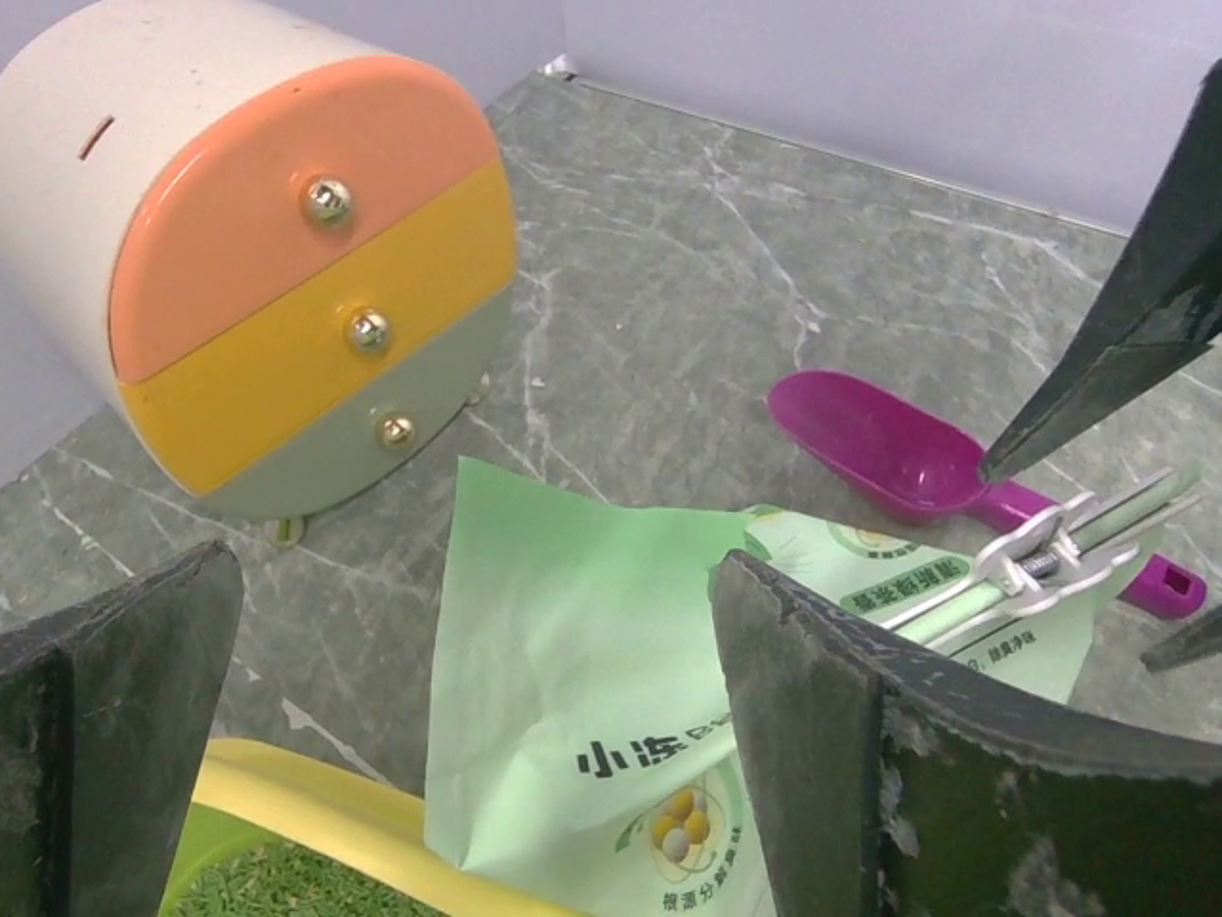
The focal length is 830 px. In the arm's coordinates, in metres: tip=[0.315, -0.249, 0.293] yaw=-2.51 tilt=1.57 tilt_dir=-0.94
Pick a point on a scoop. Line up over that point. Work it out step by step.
Scoop: at (894, 449)
Spot straight below the gripper: (527, 763)
Gap right in the image ≈ 0.197 m
Gap up in the image ≈ 0.223 m
Image right, in the arm's axes = (cos(yaw), sin(yaw)) = (cos(-2.51), sin(-2.51)) = (-0.807, -0.590)
Image up, in the arm's axes = (-sin(yaw), cos(yaw)) = (0.590, -0.807)
Move = gap right × image right + gap up × image up = 0.197 × (-0.807, -0.590) + 0.223 × (0.590, -0.807) = (-0.027, -0.296) m
New position = tip + move = (0.315, -0.249) + (-0.027, -0.296) = (0.288, -0.545) m
Distance to move = √((-0.027)² + (-0.296)²) = 0.297 m
Lined up before the move (within 0.02 m)? 0.297 ≥ 0.02, so no
